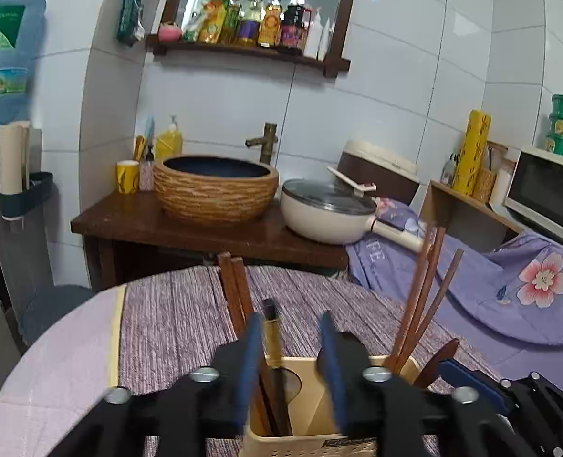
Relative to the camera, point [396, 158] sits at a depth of 0.96 m.
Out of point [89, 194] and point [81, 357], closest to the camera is point [81, 357].
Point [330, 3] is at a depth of 0.91 m.
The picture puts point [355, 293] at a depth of 0.59 m.
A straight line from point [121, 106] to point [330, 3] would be 0.89 m long.
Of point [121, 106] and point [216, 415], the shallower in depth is point [216, 415].
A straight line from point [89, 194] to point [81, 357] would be 0.64 m long.
